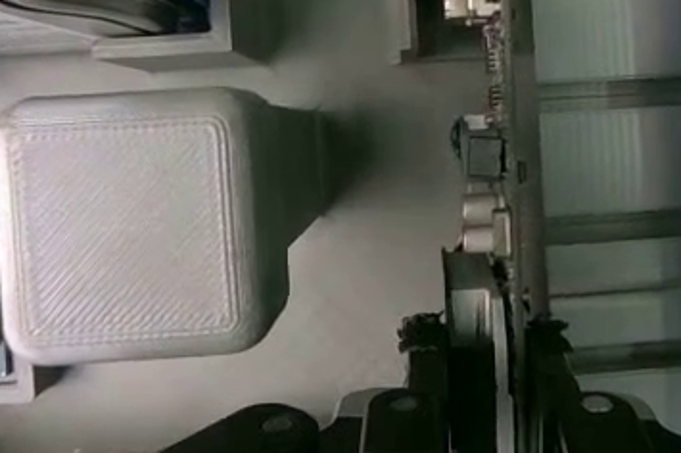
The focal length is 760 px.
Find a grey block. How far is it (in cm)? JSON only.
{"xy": [154, 208], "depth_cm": 7.8}
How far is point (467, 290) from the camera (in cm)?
15.0
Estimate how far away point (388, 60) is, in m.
0.220
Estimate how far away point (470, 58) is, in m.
0.221
